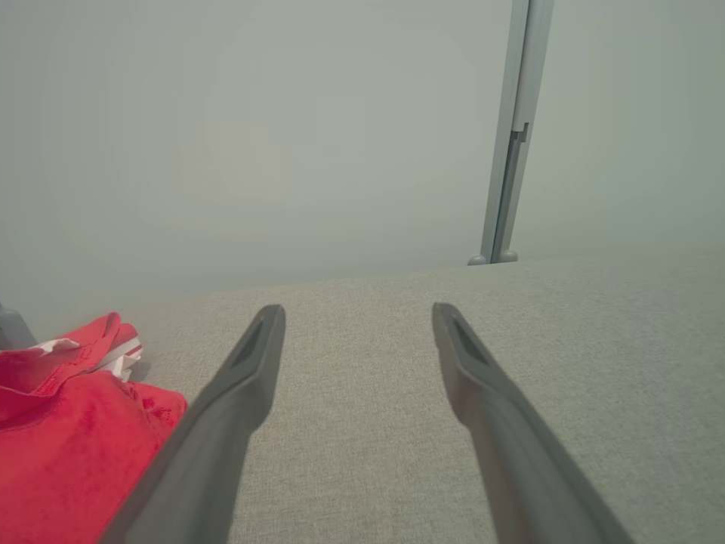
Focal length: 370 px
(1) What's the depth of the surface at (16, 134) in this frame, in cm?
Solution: About 56.7 centimetres.
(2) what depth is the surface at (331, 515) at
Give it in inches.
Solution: About 8.2 inches.
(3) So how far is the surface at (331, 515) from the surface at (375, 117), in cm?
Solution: About 59.8 centimetres.
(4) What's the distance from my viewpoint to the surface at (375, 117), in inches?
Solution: About 25.4 inches.
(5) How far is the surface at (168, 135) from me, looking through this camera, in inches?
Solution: About 23.9 inches.
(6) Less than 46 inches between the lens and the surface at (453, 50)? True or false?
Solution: True.
